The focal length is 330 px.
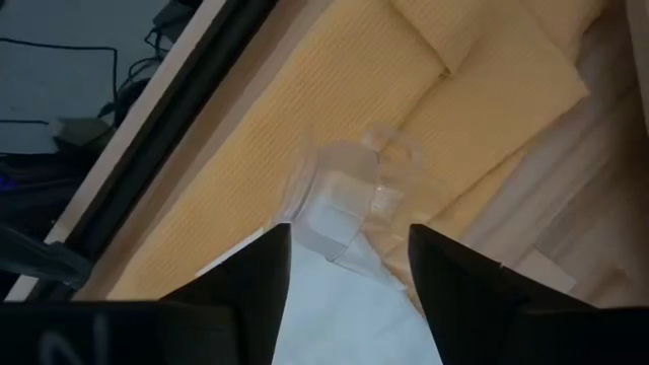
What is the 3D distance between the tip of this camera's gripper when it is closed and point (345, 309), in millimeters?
142

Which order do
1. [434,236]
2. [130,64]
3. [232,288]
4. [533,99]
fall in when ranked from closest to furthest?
1. [232,288]
2. [434,236]
3. [533,99]
4. [130,64]

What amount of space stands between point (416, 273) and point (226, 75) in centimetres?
18.5

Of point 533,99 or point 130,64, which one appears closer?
point 533,99

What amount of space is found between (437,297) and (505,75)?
0.182 meters

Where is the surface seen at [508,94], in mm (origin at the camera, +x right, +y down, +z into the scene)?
(119, -59, 213)

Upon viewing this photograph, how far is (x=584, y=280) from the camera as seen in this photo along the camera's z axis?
0.773ft

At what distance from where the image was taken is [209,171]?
0.219 metres

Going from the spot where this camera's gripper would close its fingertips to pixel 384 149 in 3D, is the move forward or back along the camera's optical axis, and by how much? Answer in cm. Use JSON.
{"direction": "forward", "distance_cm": 11.0}

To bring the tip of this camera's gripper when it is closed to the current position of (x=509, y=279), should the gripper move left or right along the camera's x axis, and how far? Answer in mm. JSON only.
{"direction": "right", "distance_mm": 28}

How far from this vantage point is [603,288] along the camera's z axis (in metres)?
0.236

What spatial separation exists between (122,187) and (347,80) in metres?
0.168

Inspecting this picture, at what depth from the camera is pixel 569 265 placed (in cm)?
23.5

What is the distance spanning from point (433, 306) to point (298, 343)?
0.173 metres

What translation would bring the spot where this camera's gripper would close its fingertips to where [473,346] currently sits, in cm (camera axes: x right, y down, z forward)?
(2.2, 1.6, -3.8)

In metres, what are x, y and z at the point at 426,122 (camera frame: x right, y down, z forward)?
(0.066, -0.042, 0.217)

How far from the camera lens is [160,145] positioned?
0.723 feet

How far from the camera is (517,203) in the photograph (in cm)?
23.0

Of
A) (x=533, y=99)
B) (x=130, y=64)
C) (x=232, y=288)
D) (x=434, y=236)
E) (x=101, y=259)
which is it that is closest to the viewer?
(x=232, y=288)

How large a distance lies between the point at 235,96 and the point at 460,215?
17.5 cm

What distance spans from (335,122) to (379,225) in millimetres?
77

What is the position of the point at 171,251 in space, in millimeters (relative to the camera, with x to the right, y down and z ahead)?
(-105, 45, 221)

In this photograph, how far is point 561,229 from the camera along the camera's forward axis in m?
0.231

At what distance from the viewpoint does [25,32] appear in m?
1.027

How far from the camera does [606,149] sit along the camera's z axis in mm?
223

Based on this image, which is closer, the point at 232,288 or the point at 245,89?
the point at 232,288

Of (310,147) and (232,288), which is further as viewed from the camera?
(310,147)
